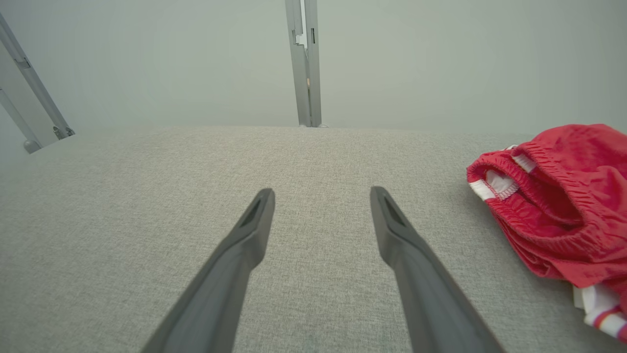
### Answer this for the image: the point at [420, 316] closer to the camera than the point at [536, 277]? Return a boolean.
True

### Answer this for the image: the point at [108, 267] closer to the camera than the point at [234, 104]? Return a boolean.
True

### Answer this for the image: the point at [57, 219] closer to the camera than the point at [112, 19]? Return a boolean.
True

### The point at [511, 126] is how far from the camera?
That's 65.8 cm.

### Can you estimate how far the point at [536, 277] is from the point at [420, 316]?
approx 19.7 cm

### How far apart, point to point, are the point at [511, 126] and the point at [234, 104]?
Roughly 81.5 cm in a straight line.

